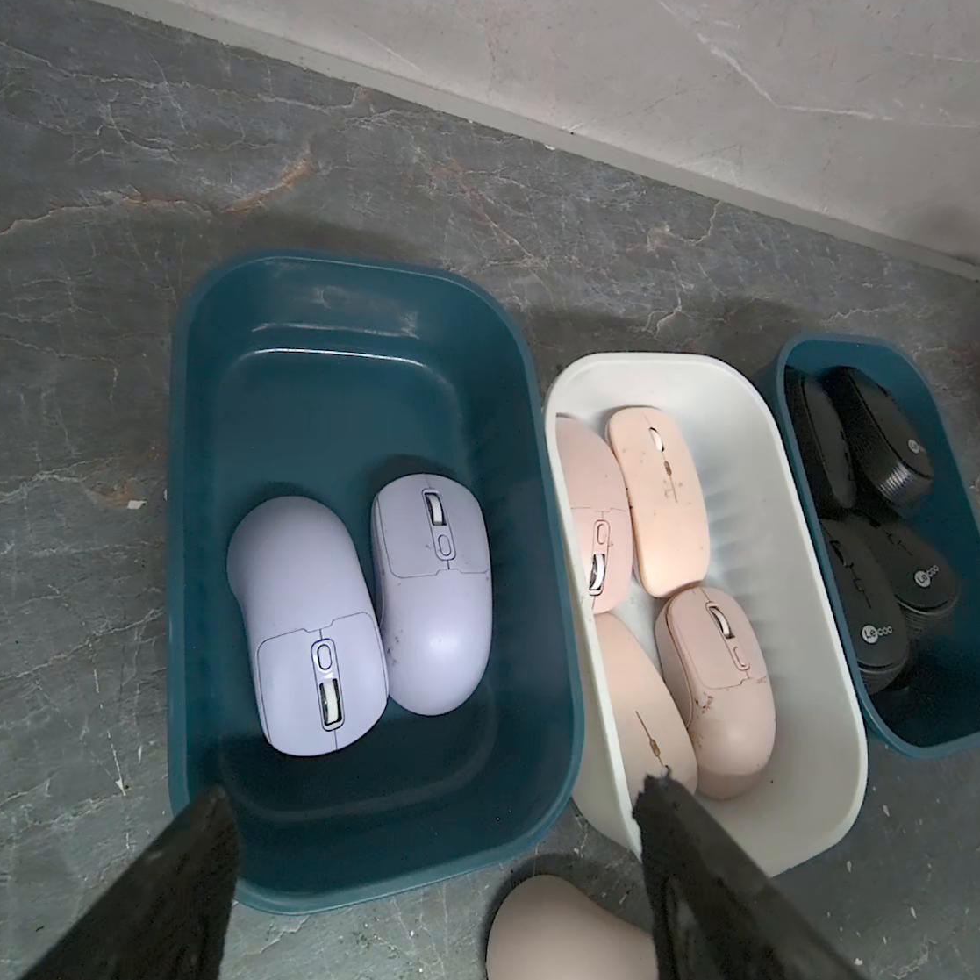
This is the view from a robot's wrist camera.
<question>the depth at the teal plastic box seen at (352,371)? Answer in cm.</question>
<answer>32.6 centimetres.</answer>
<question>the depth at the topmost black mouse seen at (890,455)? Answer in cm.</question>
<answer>38.5 centimetres.</answer>
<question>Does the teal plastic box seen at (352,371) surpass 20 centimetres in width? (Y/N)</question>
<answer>N.</answer>
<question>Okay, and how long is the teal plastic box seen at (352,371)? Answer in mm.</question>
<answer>250 millimetres.</answer>
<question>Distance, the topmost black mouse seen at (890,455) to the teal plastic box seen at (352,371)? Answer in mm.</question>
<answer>350 millimetres.</answer>
